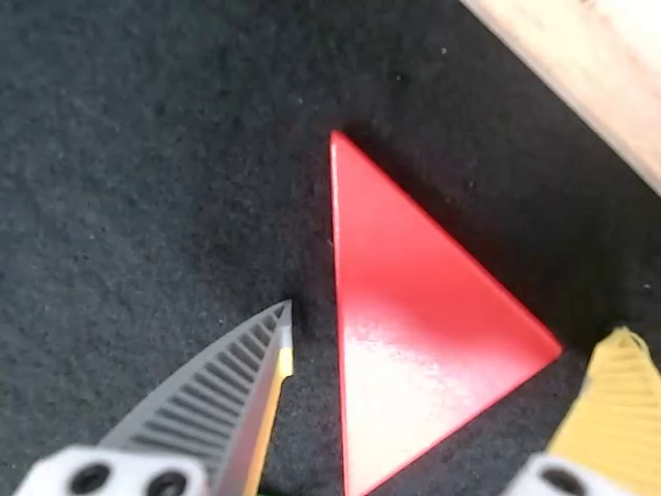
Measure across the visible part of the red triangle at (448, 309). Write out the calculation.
Actual size ≈ 4.1 cm
Opposite edges: (339, 314), (522, 306)
Size in the image = √((522 − 339)² + (314 − 306)²) = 183 px
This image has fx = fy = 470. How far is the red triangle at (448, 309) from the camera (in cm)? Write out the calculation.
Depth = focal length × actual size ÷ size in the image = 470 × 4.1 ÷ 183 = 10.5 cm
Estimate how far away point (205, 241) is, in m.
0.11
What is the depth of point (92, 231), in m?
0.11
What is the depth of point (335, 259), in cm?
10.7
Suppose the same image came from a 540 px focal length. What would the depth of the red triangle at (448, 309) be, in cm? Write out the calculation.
Depth = focal length × actual size ÷ size in the image = 540 × 4.1 ÷ 183 = 12.1 cm
